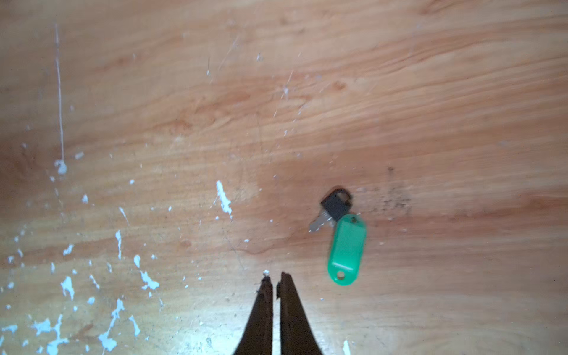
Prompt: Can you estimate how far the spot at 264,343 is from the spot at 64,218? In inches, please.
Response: The spot at 64,218 and the spot at 264,343 are 9.5 in apart.

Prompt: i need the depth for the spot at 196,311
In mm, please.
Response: The estimated depth of the spot at 196,311 from the camera is 160 mm.

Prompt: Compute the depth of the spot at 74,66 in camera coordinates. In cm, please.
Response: In this image, the depth of the spot at 74,66 is roughly 22.1 cm.

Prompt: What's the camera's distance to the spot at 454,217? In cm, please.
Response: In camera coordinates, the spot at 454,217 has a depth of 14.6 cm.

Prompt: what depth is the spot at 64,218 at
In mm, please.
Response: The distance between the lens and the spot at 64,218 is 191 mm.

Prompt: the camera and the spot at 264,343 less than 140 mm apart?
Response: yes

